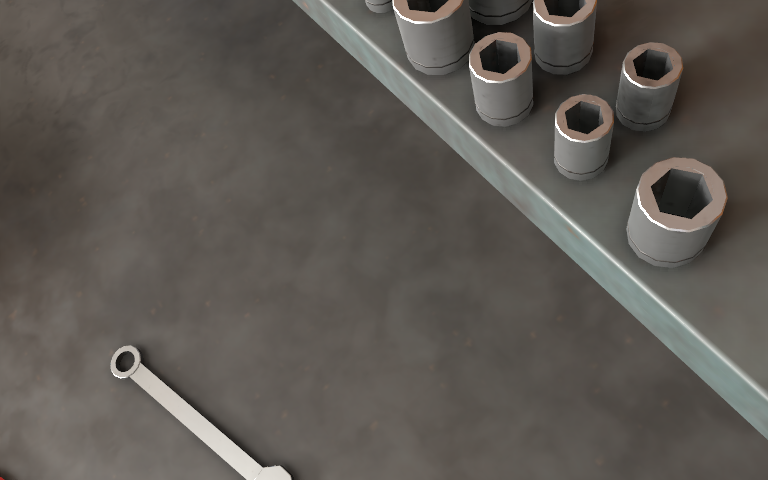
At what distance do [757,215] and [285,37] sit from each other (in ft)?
1.65

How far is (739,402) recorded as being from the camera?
0.28 metres

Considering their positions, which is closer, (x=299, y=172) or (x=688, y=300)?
(x=688, y=300)

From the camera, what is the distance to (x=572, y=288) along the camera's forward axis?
50.9 centimetres

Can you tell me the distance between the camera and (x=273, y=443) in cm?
51.2

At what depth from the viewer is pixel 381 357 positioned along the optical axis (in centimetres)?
52.0

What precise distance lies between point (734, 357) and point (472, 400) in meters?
0.25

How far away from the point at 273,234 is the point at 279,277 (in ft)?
0.14

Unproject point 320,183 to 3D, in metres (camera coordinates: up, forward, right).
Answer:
(0.050, 0.595, -0.056)

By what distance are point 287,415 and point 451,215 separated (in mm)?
206

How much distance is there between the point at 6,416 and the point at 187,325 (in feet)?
0.57

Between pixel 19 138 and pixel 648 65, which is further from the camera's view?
pixel 19 138

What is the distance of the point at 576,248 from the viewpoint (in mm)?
314

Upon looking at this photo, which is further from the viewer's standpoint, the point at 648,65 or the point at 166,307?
the point at 166,307

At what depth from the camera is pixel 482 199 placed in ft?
1.82

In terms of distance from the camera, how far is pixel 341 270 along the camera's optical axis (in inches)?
21.92

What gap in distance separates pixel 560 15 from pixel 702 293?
0.15 m

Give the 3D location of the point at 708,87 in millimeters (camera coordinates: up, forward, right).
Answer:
(70, 310, 149)

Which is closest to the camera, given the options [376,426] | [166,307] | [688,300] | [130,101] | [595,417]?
[688,300]

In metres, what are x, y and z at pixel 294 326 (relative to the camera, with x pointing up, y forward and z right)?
(-0.070, 0.546, -0.073)

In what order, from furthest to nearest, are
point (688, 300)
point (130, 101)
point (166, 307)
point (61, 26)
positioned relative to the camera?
point (61, 26) > point (130, 101) > point (166, 307) > point (688, 300)

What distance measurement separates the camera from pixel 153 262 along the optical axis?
601mm

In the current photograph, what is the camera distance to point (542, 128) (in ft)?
1.05
